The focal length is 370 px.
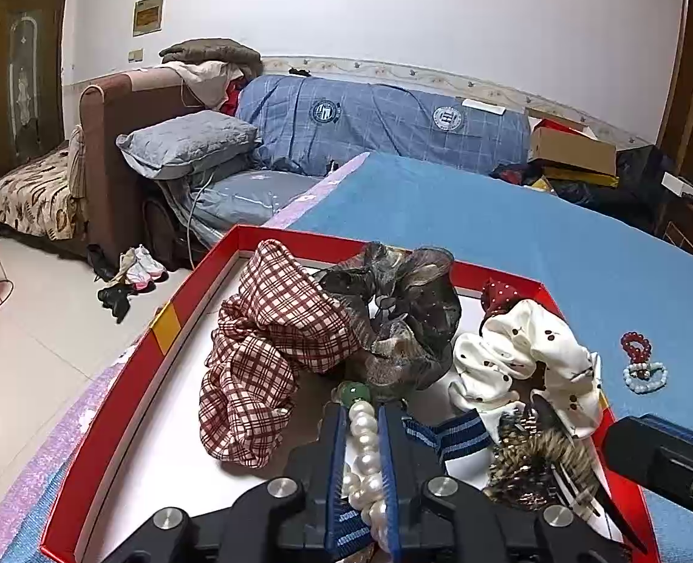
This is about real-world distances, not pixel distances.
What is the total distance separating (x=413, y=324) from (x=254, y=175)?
1.578 m

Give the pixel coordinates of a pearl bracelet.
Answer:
(367,458)

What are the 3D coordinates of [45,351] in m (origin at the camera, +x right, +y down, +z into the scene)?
(-1.247, 0.248, 1.146)

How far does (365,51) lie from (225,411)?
2.035 metres

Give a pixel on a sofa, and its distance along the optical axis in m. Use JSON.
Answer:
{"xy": [367, 118], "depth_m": 1.620}

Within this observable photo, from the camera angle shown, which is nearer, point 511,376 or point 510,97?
point 511,376

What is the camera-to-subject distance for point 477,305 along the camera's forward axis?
290 mm

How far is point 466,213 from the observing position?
1.573ft

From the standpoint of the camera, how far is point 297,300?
0.508ft

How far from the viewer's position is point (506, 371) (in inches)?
7.00

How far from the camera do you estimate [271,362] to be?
0.501ft

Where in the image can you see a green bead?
(351,395)

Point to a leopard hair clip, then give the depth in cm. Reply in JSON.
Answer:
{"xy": [537, 458], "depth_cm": 12.4}

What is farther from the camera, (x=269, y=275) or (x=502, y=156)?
(x=502, y=156)

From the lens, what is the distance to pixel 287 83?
173.0 cm

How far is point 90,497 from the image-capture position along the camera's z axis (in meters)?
0.109

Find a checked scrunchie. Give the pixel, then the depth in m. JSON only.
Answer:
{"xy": [269, 361], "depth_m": 0.153}

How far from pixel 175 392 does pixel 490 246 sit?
0.353 meters

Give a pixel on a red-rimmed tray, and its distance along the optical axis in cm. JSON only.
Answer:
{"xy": [124, 398], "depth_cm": 14.6}

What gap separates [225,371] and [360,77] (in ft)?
6.551

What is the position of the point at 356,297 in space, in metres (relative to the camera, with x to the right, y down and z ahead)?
(0.005, 0.009, 0.195)

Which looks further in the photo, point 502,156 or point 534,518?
point 502,156

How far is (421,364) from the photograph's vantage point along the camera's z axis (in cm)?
17.8
